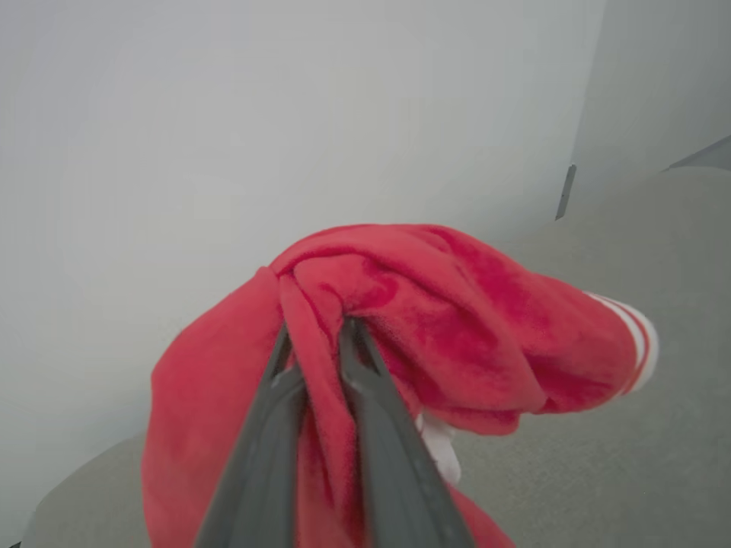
the surface at (225, 28) ↔ the surface at (218, 48) distance	0.7 inches
additional distance the surface at (39, 339) beyond the surface at (23, 54)	6.6 inches
lens-to-surface at (120, 333) distance	18.8 inches
